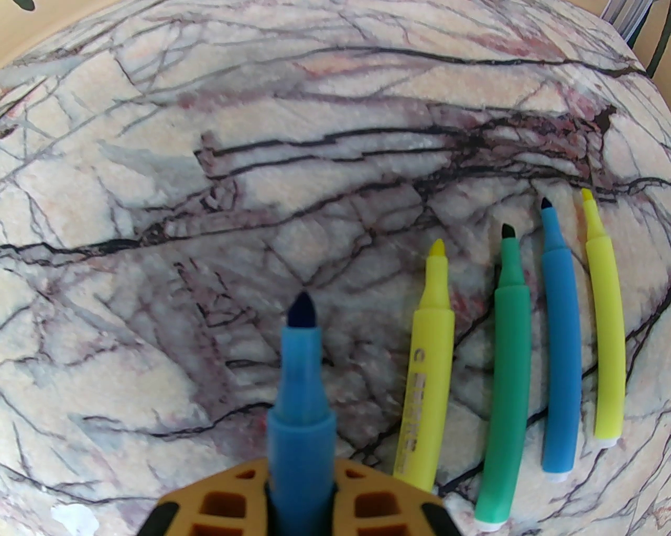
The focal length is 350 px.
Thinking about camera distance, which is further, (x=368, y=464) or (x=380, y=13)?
(x=380, y=13)

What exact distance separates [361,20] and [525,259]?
158mm

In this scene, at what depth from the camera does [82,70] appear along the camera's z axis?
17.3 cm

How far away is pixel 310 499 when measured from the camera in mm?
60

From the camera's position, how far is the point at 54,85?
174 mm

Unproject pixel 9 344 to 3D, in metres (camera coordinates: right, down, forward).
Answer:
(-0.155, 0.039, 0.131)

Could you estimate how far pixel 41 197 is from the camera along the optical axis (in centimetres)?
14.9

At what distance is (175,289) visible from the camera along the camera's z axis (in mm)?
132

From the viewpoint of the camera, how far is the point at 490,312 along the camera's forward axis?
0.399ft

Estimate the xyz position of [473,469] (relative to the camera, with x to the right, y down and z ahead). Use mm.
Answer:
(67, 77, 107)

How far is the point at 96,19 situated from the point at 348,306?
302mm

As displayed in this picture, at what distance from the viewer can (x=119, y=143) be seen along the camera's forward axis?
152 millimetres

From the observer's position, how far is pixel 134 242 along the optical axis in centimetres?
13.8

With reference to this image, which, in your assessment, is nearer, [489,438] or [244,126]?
[489,438]

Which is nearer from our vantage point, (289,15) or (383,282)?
(383,282)

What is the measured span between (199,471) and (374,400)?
72 millimetres

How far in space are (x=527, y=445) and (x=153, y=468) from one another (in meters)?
0.153

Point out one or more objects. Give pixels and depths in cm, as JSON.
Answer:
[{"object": "yellow marker", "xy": [428, 377], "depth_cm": 10.6}, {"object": "blue plastic felt-tip pen", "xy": [302, 398], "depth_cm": 6.1}]
